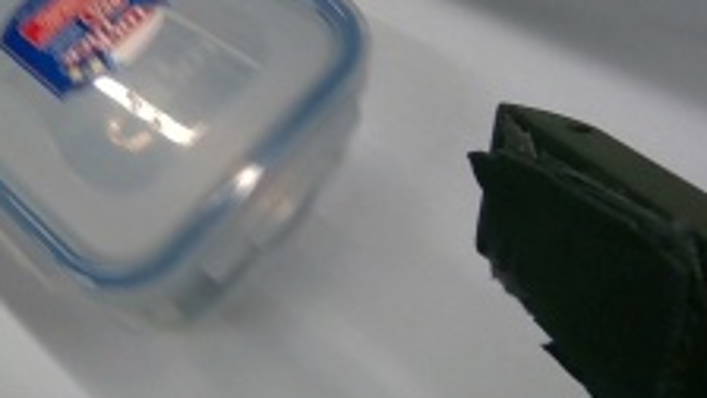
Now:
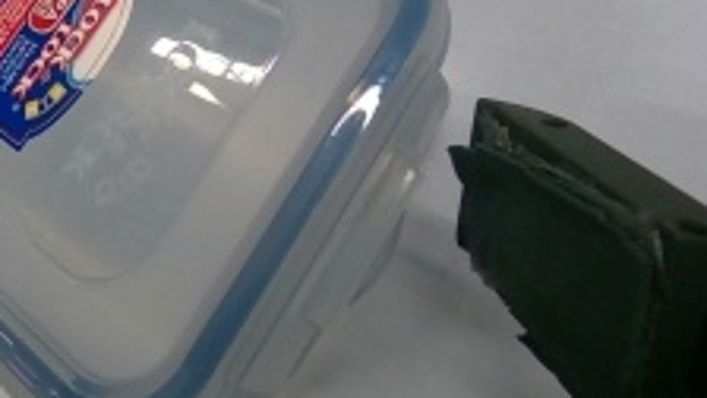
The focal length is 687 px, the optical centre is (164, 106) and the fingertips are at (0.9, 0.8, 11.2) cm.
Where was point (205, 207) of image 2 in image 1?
[188, 160]
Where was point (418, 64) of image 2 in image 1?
[344, 95]
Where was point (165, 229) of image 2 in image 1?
[160, 166]
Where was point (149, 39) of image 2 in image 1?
[169, 45]
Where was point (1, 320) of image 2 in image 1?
[28, 207]
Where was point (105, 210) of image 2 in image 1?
[119, 147]
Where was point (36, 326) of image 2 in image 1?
[54, 213]
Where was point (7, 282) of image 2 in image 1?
[37, 184]
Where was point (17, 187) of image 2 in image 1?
[54, 122]
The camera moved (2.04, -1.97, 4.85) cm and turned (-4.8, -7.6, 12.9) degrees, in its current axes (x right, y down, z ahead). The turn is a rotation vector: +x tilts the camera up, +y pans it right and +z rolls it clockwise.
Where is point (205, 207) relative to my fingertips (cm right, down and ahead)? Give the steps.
In image 1: (188, 160)
Lens distortion: small
With the camera's turn undone = (188, 160) rotated by (4.8, 7.6, -12.9) degrees = (284, 86)
Parallax in y = 86 - 207 = -121 px
Pixels from centre = 86 - 106 = -20 px
Depth = (focal length * move down - pixels from centre * move ahead) / parallax = (687 * (-1.97) - (-20) * 4.85) / (-121) = (-1353.39 - (-97)) / (-121) = -1256.39 / (-121) = 10.4 cm
Right of the camera = (x - centre x) * depth / focal length = (205 - 164) * 10.4 / 687 = 0.6 cm
Down from the camera = (y - centre y) * depth / focal length = (207 - 106) * 10.4 / 687 = 1.5 cm
From the fingertips = (right, down, depth) - fingertips = (0.6, 1.5, 10.4) - (0.9, 0.8, 11.2) = (-0.3, 0.7, -0.8) cm
Is that point where the fingertips would close? yes
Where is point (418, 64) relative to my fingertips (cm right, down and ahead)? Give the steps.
In image 1: (344, 95)
Lens distortion: small
With the camera's turn undone = (344, 95) rotated by (4.8, 7.6, -12.9) degrees = (432, -17)
Parallax in y = -17 - 64 = -81 px
Pixels from centre = -17 - 106 = -123 px
Depth = (focal length * move down - pixels from centre * move ahead) / parallax = (687 * (-1.97) - (-123) * 4.85) / (-81) = (-1353.39 - (-596.55)) / (-81) = -756.84 / (-81) = 9.3 cm
Right of the camera = (x - centre x) * depth / focal length = (418 - 164) * 9.3 / 687 = 3.4 cm
Down from the camera = (y - centre y) * depth / focal length = (64 - 106) * 9.3 / 687 = -0.6 cm
From the fingertips = (right, down, depth) - fingertips = (3.4, -0.6, 9.3) - (0.9, 0.8, 11.2) = (2.5, -1.4, -1.9) cm
Is that point where the fingertips would close? no
